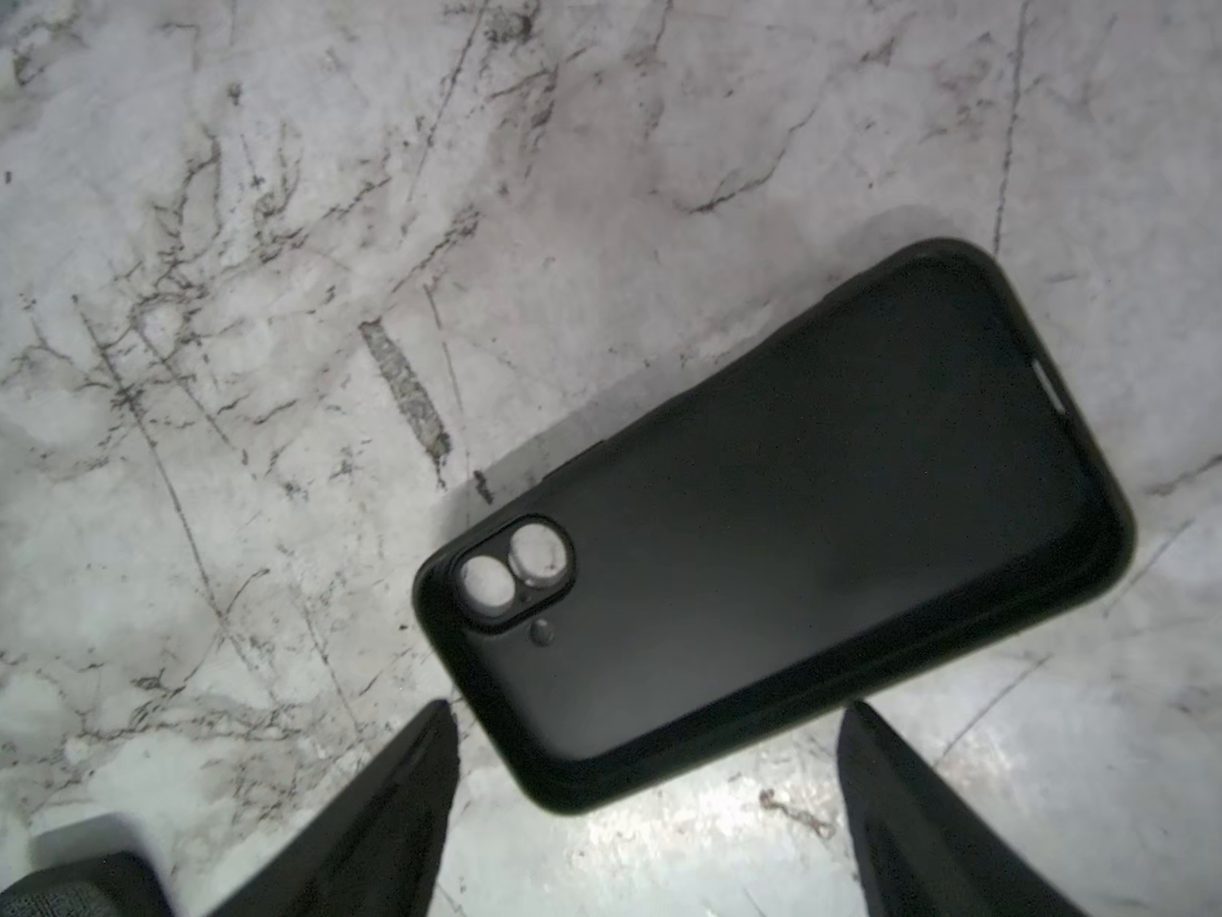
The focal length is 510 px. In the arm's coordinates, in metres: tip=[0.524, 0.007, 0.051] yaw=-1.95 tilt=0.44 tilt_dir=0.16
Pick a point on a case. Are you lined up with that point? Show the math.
Case: at (796, 515)
Going straight down, the gripper lands at: (676, 647)
Offset right in the image ≈ 0.028 m
Offset up in the image ≈ 0.034 m
Image right, in the arm's axes = (cos(yaw), sin(yaw)) = (cos(-1.95), sin(-1.95)) = (-0.370, -0.929)
Image up, in the arm's axes = (-sin(yaw), cos(yaw)) = (0.929, -0.370)
Move = offset right × image right + offset up × image up = 0.028 × (-0.370, -0.929) + 0.034 × (0.929, -0.370) = (0.021, -0.039) m
Target = tip + move = (0.524, 0.007) + (0.021, -0.039) = (0.545, -0.032) m
Distance to move = √(0.021² + (-0.039)²) = 0.044 m
Lined up (within 0.02 m)? 0.044 ≥ 0.02, so no
